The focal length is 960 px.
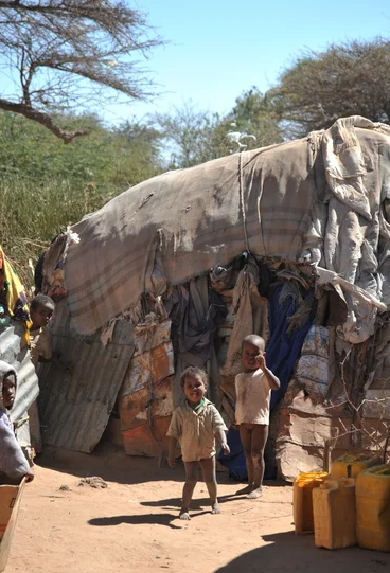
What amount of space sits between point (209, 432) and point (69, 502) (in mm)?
1405

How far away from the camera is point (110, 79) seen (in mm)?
16275

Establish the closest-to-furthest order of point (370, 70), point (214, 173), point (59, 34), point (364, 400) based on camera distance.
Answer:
point (364, 400) < point (214, 173) < point (59, 34) < point (370, 70)

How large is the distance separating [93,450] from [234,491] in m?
1.91

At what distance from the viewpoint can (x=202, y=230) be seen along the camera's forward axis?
919 cm

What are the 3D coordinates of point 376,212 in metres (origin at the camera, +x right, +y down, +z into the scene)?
(1.66, -0.68, 8.81)

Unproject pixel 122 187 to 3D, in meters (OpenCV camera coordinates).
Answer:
(-1.46, -1.99, 19.44)

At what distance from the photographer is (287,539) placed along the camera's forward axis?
6382 mm

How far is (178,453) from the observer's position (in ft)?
25.0

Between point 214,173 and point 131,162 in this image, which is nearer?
point 214,173

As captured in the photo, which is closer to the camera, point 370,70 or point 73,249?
point 73,249

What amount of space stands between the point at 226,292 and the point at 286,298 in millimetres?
571

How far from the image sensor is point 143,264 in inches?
369

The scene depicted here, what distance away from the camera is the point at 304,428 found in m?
8.52

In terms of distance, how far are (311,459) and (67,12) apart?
1004cm

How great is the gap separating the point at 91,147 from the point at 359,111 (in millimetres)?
5959

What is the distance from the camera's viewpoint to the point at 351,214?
872cm

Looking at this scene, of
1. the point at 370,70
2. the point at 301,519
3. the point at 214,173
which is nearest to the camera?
the point at 301,519

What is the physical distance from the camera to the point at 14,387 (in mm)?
5344

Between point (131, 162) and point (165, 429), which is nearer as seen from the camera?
point (165, 429)

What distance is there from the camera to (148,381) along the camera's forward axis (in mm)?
9214

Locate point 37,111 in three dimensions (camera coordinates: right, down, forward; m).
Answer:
(-2.43, -2.71, 14.91)

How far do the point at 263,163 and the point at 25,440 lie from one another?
11.3 feet
